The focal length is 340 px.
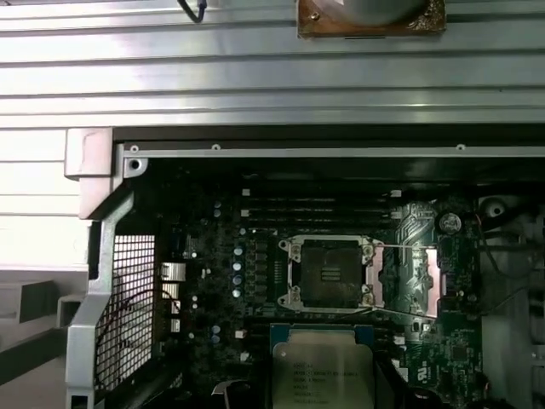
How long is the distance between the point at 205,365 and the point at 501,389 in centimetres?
27.4

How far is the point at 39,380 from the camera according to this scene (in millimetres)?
346

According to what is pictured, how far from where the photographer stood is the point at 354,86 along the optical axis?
0.345m

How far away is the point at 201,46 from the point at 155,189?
7.89 inches

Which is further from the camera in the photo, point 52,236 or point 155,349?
point 52,236

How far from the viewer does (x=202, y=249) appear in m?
0.333

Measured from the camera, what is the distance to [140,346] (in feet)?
0.884

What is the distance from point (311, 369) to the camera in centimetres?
14.0

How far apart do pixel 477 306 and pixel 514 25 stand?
28.1cm

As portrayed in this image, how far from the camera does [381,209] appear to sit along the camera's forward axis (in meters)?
0.319

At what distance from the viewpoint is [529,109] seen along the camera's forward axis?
0.330 metres

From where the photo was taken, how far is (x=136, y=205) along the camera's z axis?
21.6cm

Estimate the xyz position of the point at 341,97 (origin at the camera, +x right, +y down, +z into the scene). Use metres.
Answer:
(0.070, -0.115, 0.345)

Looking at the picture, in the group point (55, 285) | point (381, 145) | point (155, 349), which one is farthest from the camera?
point (55, 285)

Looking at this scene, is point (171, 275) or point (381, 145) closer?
point (381, 145)

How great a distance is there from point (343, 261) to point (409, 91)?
0.184 metres

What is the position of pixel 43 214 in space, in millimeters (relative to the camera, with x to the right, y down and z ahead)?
(-250, 5, 365)
